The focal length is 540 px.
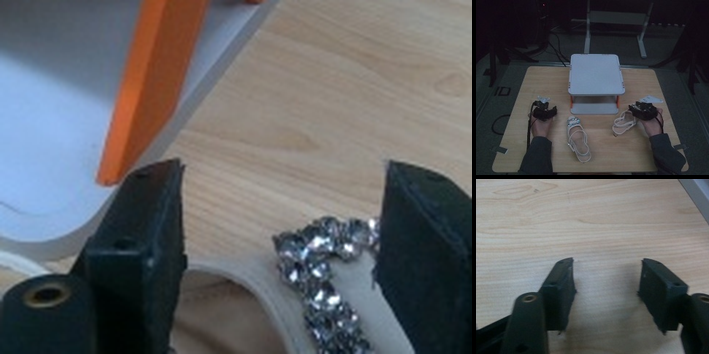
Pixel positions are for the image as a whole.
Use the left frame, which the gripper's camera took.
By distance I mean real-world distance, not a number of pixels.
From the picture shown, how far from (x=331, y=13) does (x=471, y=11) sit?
0.07 metres

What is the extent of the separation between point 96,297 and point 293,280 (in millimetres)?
57

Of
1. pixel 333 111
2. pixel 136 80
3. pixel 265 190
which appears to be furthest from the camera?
pixel 333 111

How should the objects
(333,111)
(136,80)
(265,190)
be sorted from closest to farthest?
(136,80), (265,190), (333,111)

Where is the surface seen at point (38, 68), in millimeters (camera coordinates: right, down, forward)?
(-75, -41, 206)

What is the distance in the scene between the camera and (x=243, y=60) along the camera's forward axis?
0.23m

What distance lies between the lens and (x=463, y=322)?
7.4 centimetres

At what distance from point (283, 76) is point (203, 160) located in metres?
0.05

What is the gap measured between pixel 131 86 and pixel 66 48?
2.60 inches

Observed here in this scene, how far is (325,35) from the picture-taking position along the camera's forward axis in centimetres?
23.8

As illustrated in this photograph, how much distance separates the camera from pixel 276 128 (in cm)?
20.6

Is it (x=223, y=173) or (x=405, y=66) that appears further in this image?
(x=405, y=66)

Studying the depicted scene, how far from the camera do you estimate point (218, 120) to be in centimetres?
20.7

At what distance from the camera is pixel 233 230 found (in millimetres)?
180

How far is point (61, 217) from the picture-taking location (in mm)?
167

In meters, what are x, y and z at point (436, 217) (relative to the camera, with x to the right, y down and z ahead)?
(0.030, 0.006, 0.083)

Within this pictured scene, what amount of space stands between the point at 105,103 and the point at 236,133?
0.05 metres

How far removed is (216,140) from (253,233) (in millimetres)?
41

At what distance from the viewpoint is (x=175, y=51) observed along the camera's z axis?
172mm

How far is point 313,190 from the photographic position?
7.52 inches

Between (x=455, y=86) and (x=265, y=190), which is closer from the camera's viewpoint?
(x=265, y=190)

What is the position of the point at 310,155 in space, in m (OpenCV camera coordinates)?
(0.027, -0.008, 0.200)

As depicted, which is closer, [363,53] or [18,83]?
[18,83]
